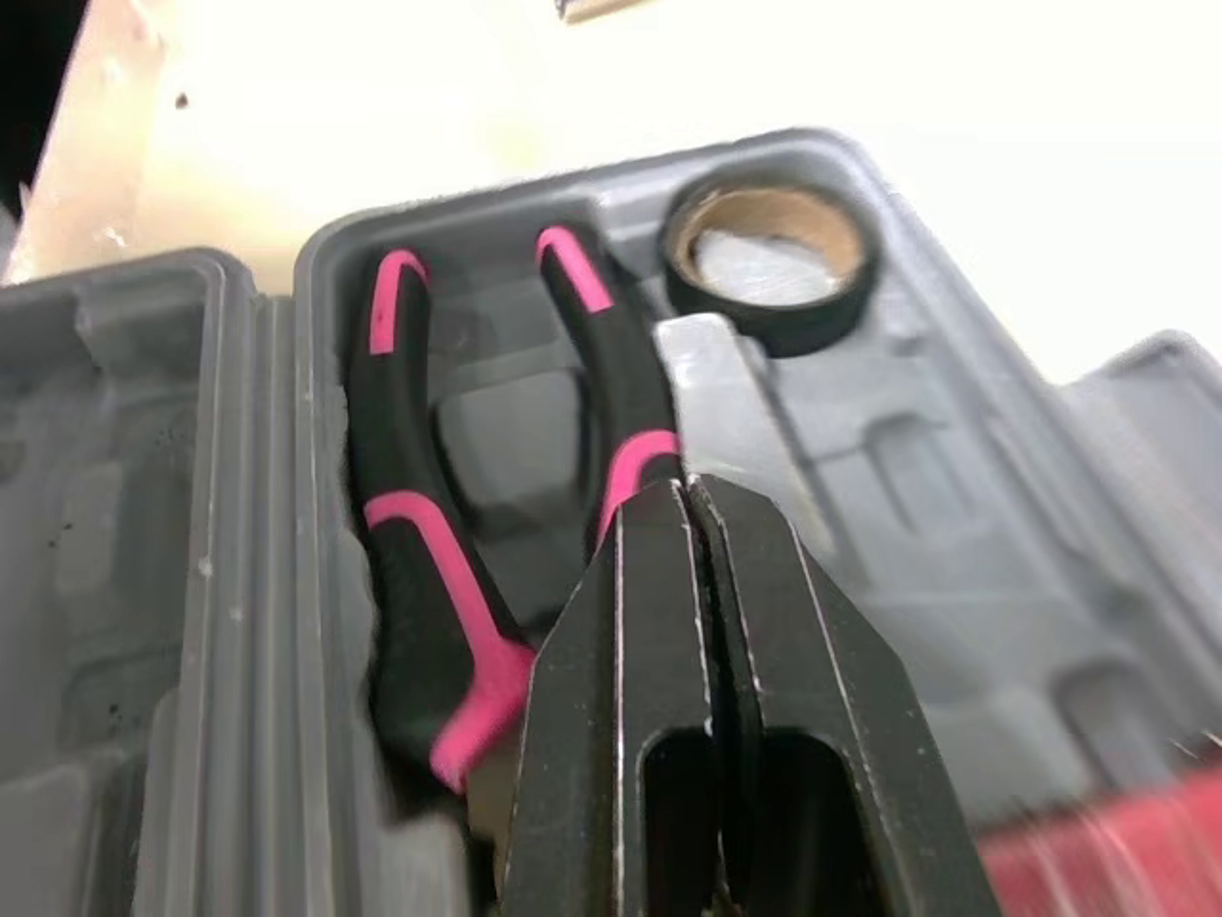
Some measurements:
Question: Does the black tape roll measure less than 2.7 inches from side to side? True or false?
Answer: True.

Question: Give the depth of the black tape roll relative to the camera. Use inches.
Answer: 5.9 inches.

